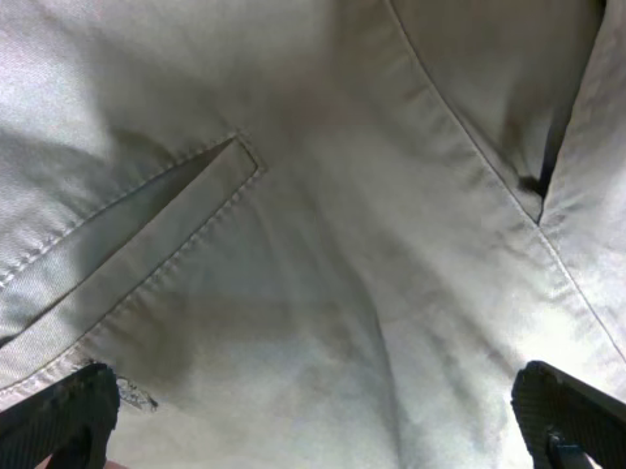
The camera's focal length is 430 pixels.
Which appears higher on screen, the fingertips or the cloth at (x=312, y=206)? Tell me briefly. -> In the picture, the cloth at (x=312, y=206) appears higher than the fingertips.
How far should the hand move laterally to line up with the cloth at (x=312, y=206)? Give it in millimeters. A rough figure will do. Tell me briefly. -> Probably 1 millimetre to the left.
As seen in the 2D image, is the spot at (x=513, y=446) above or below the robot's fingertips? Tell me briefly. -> In the 2D image, the spot at (x=513, y=446) is below the robot's fingertips.
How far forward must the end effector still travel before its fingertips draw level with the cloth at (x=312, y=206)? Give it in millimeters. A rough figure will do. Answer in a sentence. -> It's 70 millimetres.
